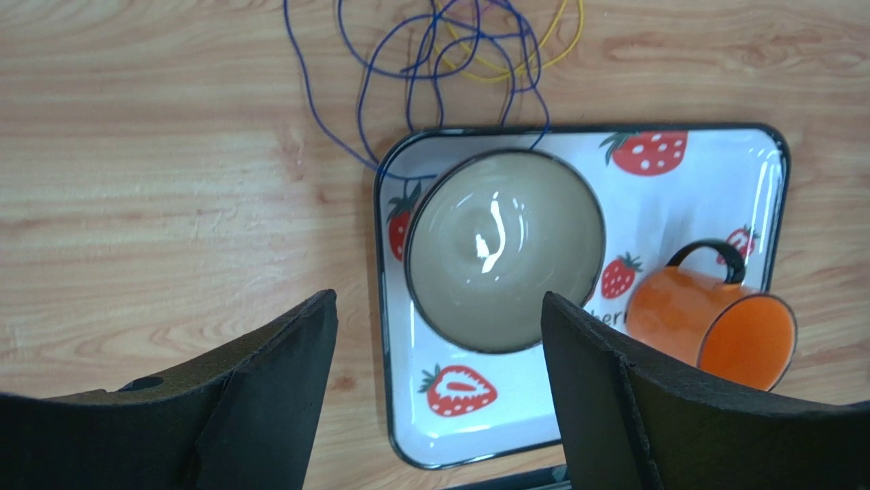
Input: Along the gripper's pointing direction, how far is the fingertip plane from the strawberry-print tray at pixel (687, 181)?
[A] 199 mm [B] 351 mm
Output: [A] 199 mm
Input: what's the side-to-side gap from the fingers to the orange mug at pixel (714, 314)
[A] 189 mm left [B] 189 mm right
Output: [B] 189 mm right
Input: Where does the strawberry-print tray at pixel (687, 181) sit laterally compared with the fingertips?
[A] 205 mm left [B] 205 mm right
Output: [B] 205 mm right
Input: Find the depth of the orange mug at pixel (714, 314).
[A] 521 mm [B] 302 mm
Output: [B] 302 mm
